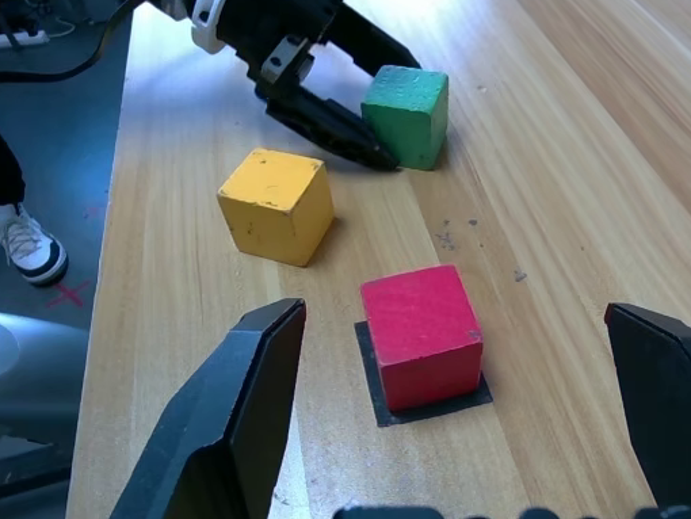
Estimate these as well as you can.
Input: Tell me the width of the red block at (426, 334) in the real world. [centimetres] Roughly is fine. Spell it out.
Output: Four centimetres
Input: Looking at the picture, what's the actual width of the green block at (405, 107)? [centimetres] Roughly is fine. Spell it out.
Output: Five centimetres
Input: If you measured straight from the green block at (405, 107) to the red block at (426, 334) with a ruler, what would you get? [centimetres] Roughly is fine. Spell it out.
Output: Fourteen centimetres
